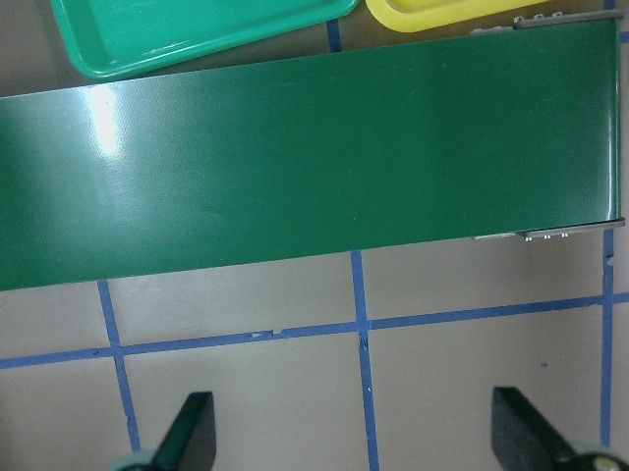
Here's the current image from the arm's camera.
| closer one (pixel (266, 364), pixel (268, 119)) | pixel (268, 119) |
| pixel (322, 78) ↔ pixel (13, 221) distance | 27cm |
| 3D distance between pixel (461, 224) and pixel (285, 398) | 25cm |
| depth at pixel (461, 224) | 36cm |
| pixel (460, 289) distance from lens | 44cm |
| pixel (285, 398) depth | 47cm |
| pixel (322, 78) depth | 34cm |
